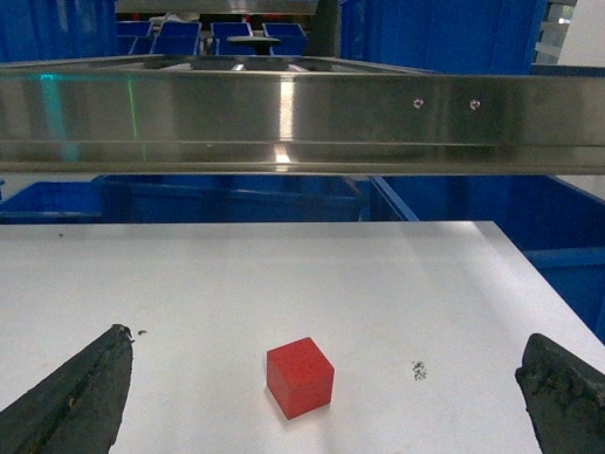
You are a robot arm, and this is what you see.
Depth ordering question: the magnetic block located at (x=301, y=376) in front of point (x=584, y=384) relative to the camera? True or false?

False.

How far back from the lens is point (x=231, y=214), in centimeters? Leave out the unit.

83.1

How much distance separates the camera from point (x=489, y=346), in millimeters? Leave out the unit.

391

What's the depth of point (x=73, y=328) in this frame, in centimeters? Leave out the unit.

38.6

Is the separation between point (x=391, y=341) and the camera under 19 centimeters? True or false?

False.

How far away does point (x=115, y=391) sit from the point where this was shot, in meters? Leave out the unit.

0.089

